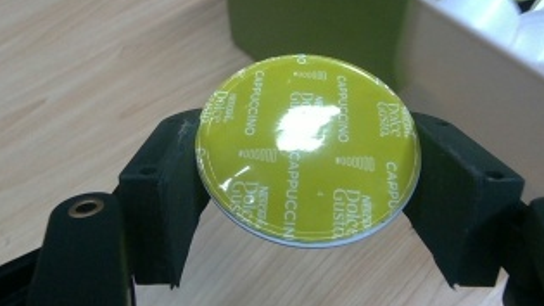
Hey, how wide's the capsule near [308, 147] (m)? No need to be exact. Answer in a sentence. The capsule near [308, 147] has a width of 0.05 meters.
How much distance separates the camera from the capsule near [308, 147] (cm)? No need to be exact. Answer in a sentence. Measured from the camera, the capsule near [308, 147] is 9 centimeters away.
